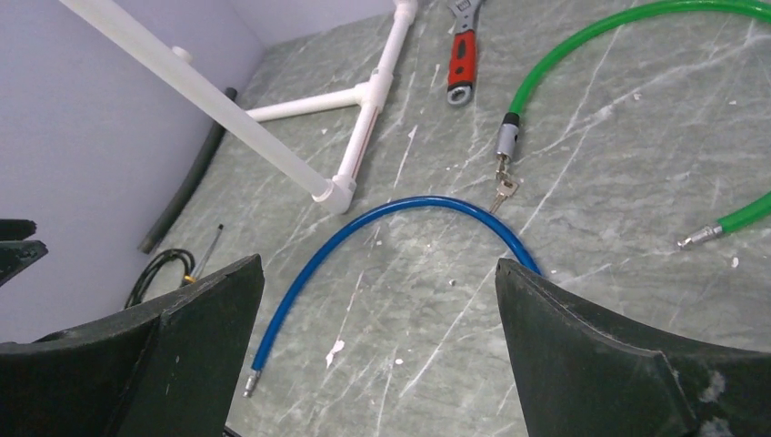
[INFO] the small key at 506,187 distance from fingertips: 12.0 inches.
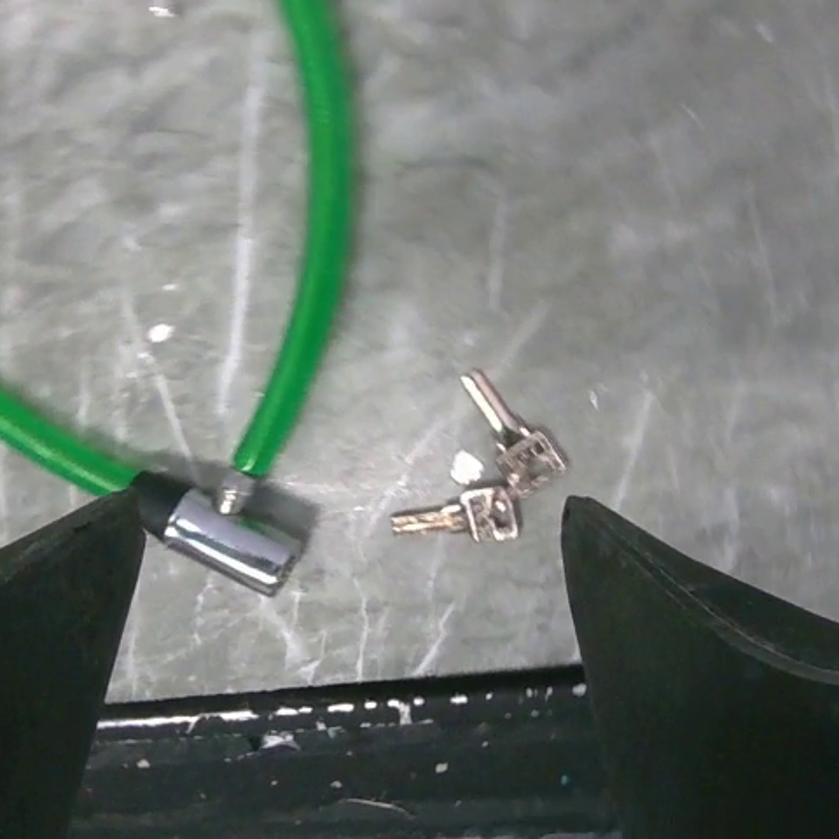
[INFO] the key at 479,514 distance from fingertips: 3.9 inches.
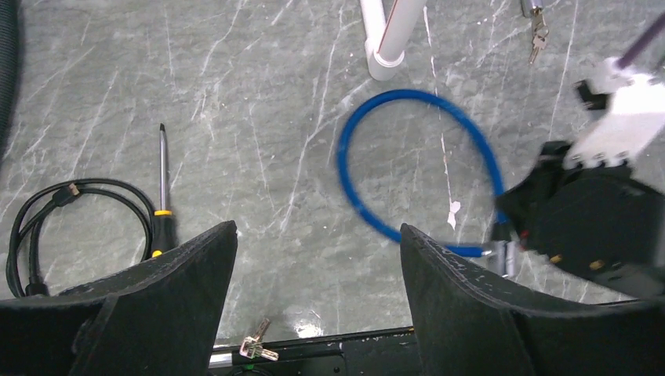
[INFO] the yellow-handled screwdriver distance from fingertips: 10.2 inches.
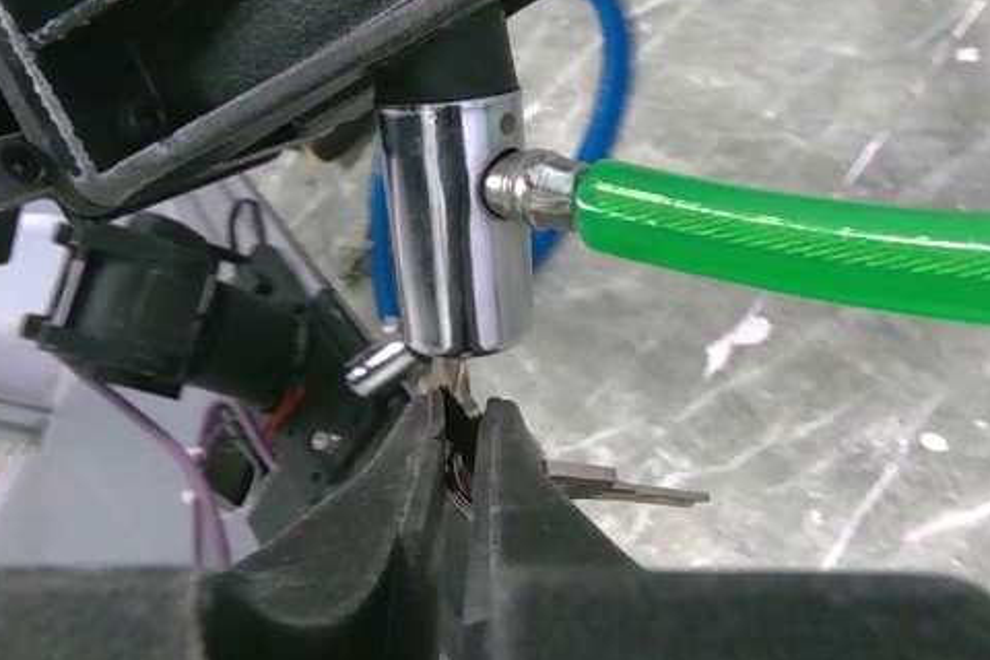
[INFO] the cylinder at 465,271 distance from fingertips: 1.1 inches.
